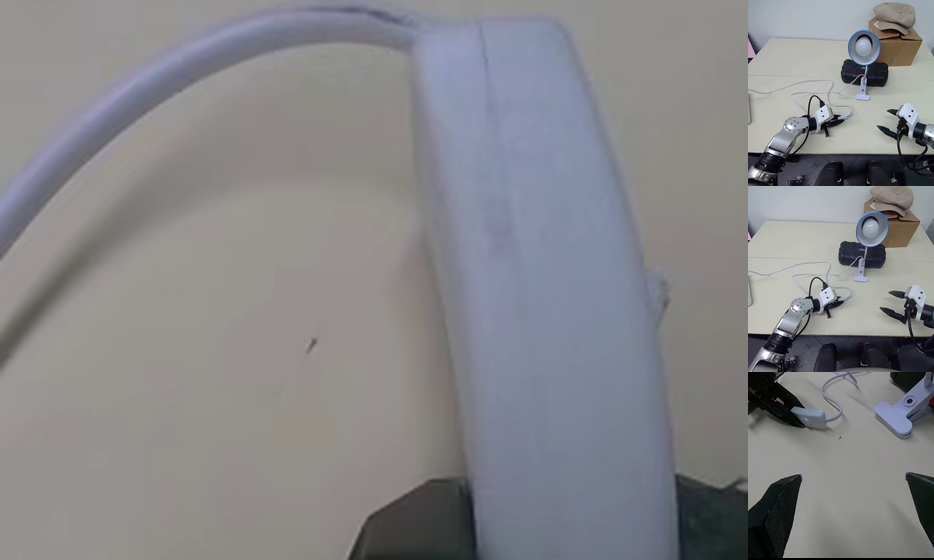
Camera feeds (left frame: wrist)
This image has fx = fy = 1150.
Is the slim white switch at (547, 376) less than 20 centimetres away from where the picture was taken? True or false?
True.
How much distance separates the camera from the spot at pixel (371, 371) in cm?
12.0 centimetres.
Which of these two is further from the camera: the spot at pixel (116, 278), the spot at pixel (538, 197)?
The spot at pixel (116, 278).
Guess how far the spot at pixel (321, 307) is from the lens. In cm, please.
12.6 centimetres.
how much behind the spot at pixel (460, 275) is the spot at pixel (82, 261)
In cm, please.
5.3 centimetres.
Depth estimate for the spot at pixel (350, 32), please. In cm, please.
13.4 centimetres.
